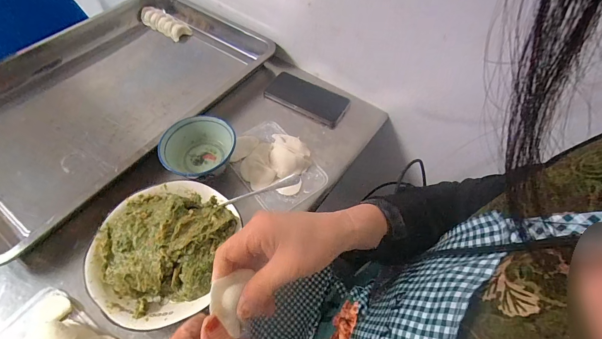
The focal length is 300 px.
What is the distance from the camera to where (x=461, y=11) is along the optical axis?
0.423 m

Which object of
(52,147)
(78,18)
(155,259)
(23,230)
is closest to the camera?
(155,259)

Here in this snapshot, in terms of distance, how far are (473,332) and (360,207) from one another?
0.495 feet

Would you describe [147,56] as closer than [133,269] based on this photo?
No

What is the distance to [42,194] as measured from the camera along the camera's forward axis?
46.4 centimetres

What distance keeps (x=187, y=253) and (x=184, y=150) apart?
191mm

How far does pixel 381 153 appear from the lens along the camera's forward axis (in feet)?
2.106

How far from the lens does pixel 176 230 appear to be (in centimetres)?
37.2

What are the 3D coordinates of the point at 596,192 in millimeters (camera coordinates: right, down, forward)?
(196, 15, 204)

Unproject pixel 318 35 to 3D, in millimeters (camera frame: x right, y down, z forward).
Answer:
(35, -275, 612)

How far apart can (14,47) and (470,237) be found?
1374 millimetres

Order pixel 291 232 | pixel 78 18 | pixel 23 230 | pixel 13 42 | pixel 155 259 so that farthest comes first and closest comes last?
1. pixel 78 18
2. pixel 13 42
3. pixel 23 230
4. pixel 155 259
5. pixel 291 232

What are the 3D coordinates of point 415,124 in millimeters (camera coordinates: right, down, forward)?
(228, -89, 603)

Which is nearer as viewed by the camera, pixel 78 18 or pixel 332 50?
pixel 332 50

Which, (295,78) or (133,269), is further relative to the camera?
(295,78)

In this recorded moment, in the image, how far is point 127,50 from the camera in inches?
27.48

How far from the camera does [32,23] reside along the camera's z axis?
0.968 meters

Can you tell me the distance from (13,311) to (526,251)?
0.569m

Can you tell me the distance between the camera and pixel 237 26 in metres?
0.689

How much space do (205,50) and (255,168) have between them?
1.276ft

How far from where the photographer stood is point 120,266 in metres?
0.366

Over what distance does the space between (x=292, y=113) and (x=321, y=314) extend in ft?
1.237

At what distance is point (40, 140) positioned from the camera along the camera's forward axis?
20.63 inches
